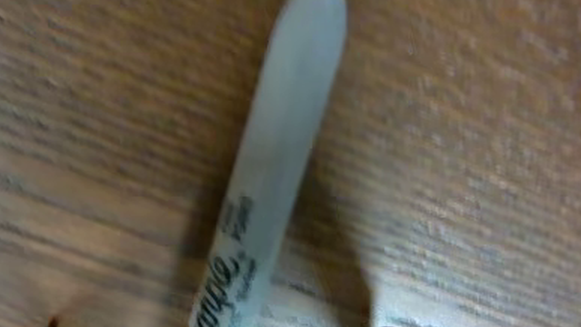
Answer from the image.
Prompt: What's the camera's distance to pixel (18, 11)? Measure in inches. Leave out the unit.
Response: 2.9

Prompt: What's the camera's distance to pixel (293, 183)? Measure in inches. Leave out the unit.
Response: 3.2

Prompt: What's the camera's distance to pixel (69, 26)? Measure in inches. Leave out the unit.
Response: 2.9

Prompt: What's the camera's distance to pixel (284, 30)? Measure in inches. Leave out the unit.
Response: 3.1

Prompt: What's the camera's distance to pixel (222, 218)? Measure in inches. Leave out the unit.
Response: 3.3

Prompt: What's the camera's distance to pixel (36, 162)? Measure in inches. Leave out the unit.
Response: 3.1

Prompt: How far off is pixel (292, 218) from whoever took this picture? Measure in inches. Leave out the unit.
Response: 3.6

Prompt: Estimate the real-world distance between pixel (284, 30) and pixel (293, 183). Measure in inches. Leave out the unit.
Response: 1.0

